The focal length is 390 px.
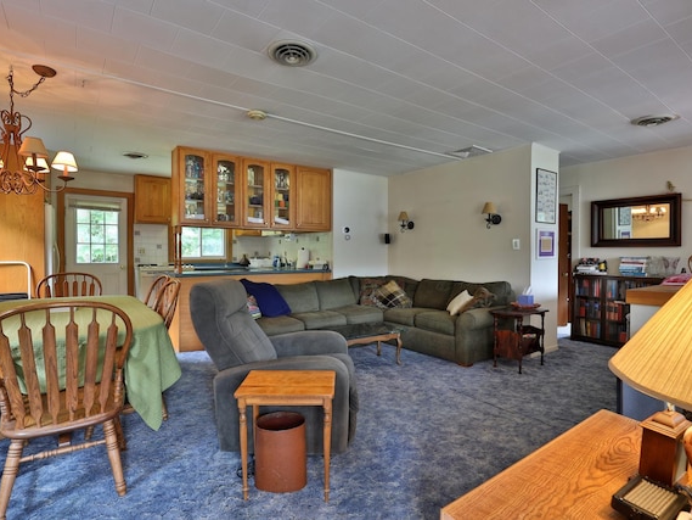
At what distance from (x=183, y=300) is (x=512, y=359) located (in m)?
3.67

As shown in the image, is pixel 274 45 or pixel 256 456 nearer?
pixel 256 456

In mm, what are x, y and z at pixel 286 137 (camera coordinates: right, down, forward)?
(-628, -1286, 4041)

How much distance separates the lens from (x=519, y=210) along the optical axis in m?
4.41

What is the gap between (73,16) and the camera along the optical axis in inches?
75.9

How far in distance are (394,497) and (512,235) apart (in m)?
3.47

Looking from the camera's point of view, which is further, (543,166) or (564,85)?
(543,166)

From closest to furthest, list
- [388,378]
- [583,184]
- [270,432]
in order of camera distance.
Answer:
[270,432]
[388,378]
[583,184]

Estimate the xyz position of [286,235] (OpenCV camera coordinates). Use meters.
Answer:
(-0.97, -0.39, 6.26)

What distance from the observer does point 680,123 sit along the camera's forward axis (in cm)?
363

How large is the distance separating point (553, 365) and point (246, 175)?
4.09 meters

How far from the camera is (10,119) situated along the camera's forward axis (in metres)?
2.57

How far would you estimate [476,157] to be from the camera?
4846 millimetres

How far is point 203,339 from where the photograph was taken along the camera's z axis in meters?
2.06

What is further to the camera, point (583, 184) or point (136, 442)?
point (583, 184)

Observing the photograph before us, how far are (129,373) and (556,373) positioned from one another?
11.8 ft

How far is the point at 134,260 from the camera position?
613 centimetres

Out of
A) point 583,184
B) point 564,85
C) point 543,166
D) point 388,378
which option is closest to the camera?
point 564,85

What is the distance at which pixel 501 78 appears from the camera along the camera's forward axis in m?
2.70

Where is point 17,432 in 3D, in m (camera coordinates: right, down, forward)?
(-1.37, 0.72, 1.58)

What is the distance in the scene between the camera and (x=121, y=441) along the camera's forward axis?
219 cm

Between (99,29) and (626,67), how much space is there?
3191 millimetres

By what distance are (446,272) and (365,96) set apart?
9.77 ft
